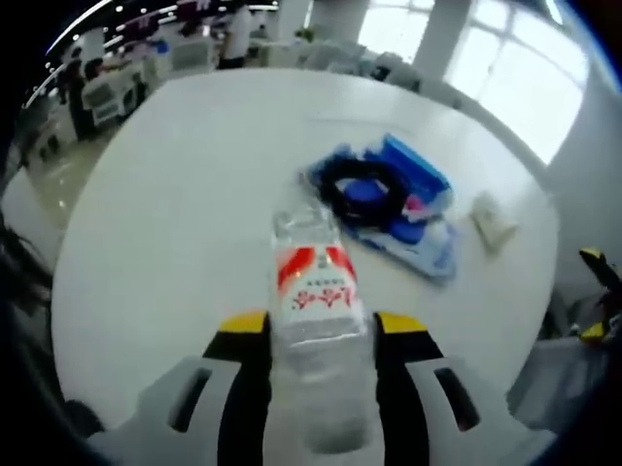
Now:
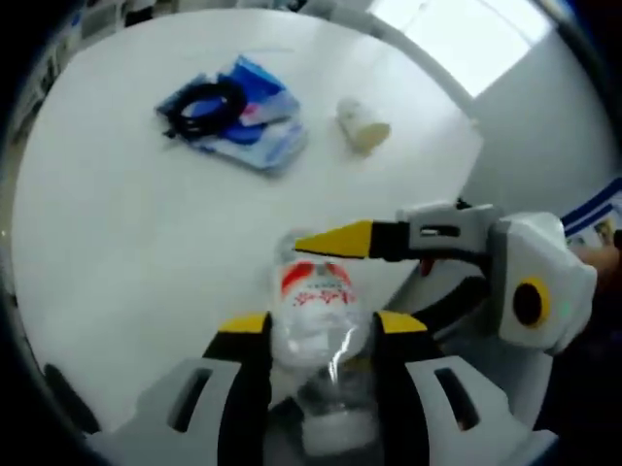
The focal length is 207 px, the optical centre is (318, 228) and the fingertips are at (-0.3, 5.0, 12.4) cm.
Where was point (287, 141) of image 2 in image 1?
[450, 246]
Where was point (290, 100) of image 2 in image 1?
[449, 198]
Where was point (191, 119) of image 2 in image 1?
[349, 202]
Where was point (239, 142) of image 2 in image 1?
[404, 240]
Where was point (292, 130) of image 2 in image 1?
[449, 232]
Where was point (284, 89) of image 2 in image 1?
[448, 186]
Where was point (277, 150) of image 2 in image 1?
[444, 257]
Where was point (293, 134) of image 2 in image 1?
[452, 237]
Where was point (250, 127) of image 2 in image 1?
[413, 224]
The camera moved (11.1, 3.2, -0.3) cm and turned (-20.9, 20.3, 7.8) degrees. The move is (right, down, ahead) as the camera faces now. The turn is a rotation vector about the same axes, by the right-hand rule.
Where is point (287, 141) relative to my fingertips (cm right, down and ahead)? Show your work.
Same point in image 1: (450, 246)
Lens distortion: too large to triangulate
Depth: about 24.8 cm
Right of the camera: about -4.1 cm
Down from the camera: about -11.2 cm
Offset = (right, down, depth) - fingertips = (-4.1, -11.2, 24.8) - (-0.3, 5.0, 12.4) = (-3.8, -16.2, 12.4) cm
Between the fingers? no
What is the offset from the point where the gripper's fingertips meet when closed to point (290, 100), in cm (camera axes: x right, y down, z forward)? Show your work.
Same point in image 1: (449, 198)
Lens distortion: too large to triangulate
Depth: about 24.1 cm
Right of the camera: about -3.9 cm
Down from the camera: about -17.4 cm
Offset = (right, down, depth) - fingertips = (-3.9, -17.4, 24.1) - (-0.3, 5.0, 12.4) = (-3.6, -22.4, 11.7) cm
Between the fingers? no
